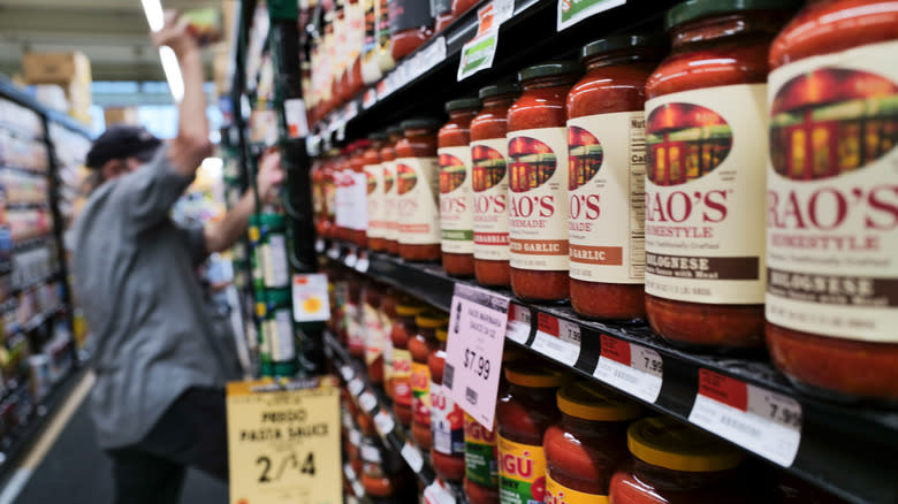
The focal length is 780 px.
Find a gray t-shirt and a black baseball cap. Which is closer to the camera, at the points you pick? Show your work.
Gray t-shirt: pixel (145, 302), depth ≈ 195.4 cm
Black baseball cap: pixel (122, 145), depth ≈ 219.4 cm
Comparison: 195.4 < 219.4
Answer: gray t-shirt
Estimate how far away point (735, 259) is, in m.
0.642
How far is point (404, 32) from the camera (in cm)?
120.4
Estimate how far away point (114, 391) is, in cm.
192.1
